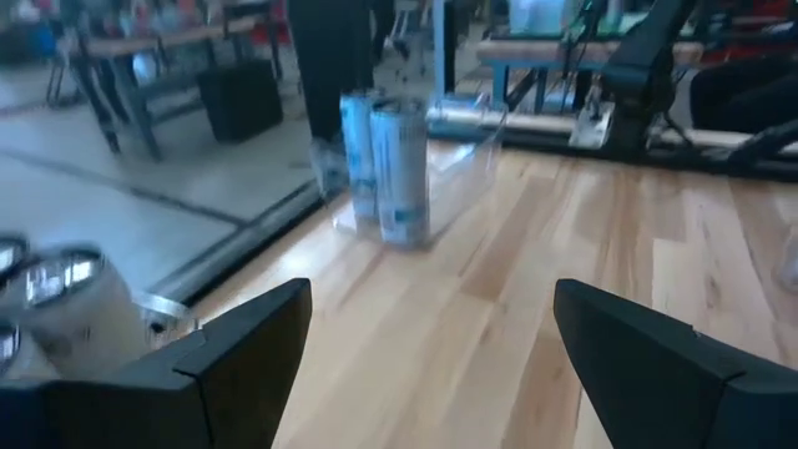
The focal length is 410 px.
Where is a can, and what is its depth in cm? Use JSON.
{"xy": [397, 112], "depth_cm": 39.7}
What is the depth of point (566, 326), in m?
0.10
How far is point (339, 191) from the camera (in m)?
0.53
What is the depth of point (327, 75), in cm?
264.3
